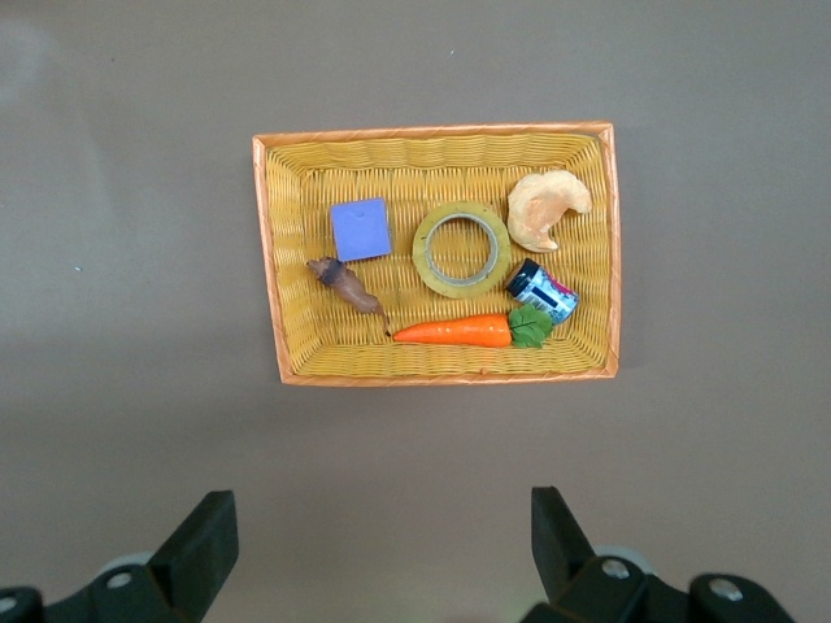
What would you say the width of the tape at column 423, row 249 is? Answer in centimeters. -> About 11.2 centimeters across.
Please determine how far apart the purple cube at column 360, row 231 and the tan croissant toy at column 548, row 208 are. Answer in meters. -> approx 0.211 meters
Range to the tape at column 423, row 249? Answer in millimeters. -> It's 576 millimeters away.
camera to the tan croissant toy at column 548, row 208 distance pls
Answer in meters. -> 0.560 meters or so.
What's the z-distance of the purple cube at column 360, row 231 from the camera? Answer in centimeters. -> It's about 55.8 centimeters away.
